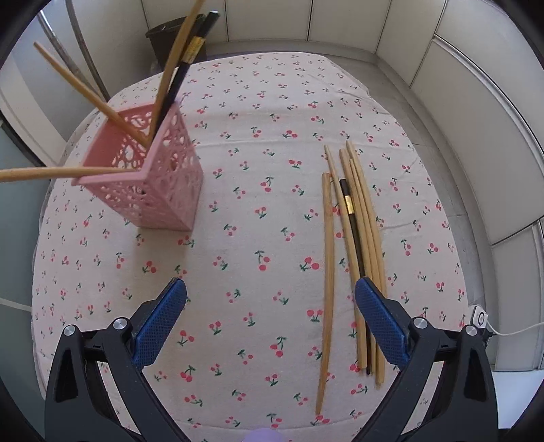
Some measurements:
viewer distance to pixel (x=312, y=91)	10.7 in.
depth difference (pixel (x=437, y=258) farther than pixel (x=370, y=363))	1.5 in.
pixel (x=355, y=126) observed depth	10.1 in.
